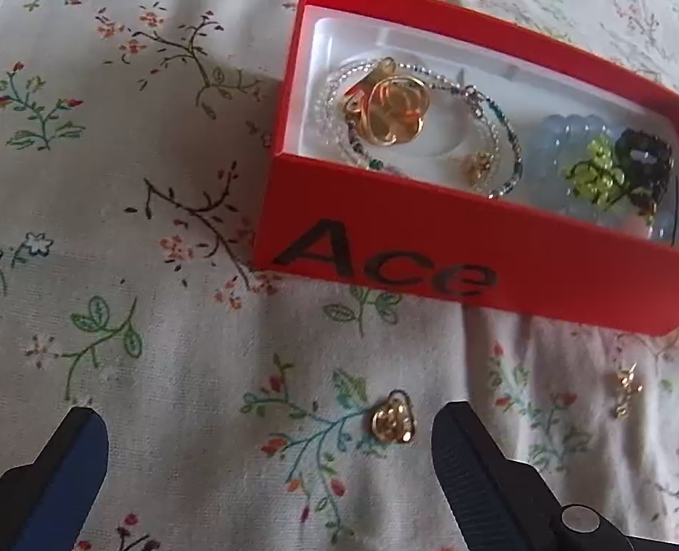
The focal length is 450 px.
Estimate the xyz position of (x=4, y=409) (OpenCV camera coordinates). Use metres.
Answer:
(-0.089, 0.037, 0.120)

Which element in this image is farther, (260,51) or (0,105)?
(260,51)

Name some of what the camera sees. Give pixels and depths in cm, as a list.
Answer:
- floral bedspread (54,138): 16.3 cm

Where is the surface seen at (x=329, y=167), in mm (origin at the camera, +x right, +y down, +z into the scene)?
(-2, -26, 128)

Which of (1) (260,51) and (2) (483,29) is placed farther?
(1) (260,51)

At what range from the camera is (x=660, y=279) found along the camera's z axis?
0.525ft

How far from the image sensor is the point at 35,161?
156mm

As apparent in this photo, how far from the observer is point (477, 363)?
0.177 m

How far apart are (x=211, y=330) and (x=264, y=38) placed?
0.137 metres

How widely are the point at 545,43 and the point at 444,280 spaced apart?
0.345ft

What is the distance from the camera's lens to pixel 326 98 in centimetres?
16.7

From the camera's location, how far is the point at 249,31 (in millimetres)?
217

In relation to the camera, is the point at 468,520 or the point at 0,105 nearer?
the point at 468,520

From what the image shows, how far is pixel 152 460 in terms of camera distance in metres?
0.131

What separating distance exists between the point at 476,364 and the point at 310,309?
0.060m

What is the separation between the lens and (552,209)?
0.533 ft

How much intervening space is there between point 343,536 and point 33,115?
0.579ft

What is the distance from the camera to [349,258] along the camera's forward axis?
0.163 meters
